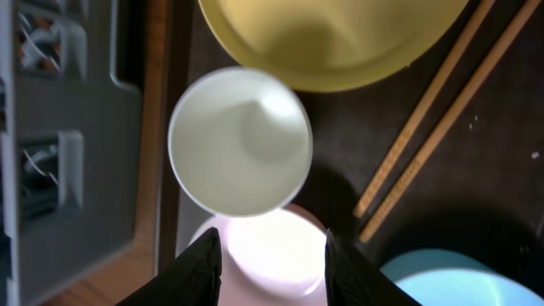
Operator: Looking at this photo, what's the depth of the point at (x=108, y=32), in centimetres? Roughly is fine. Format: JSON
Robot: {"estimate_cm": 20}
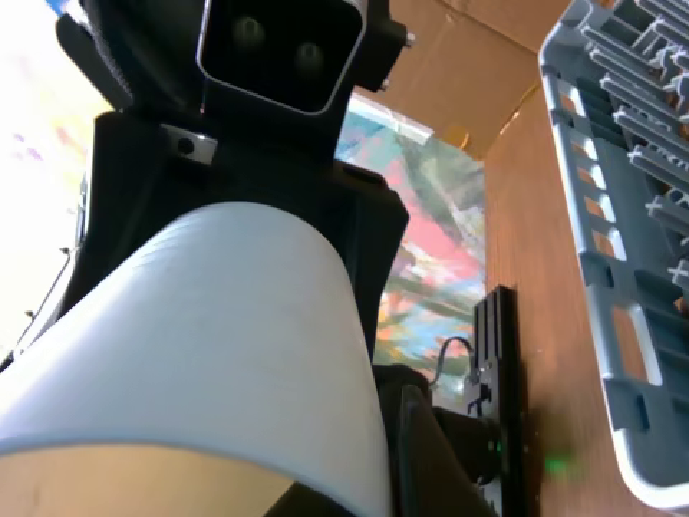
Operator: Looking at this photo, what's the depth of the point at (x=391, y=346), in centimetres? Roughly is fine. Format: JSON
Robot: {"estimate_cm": 137}
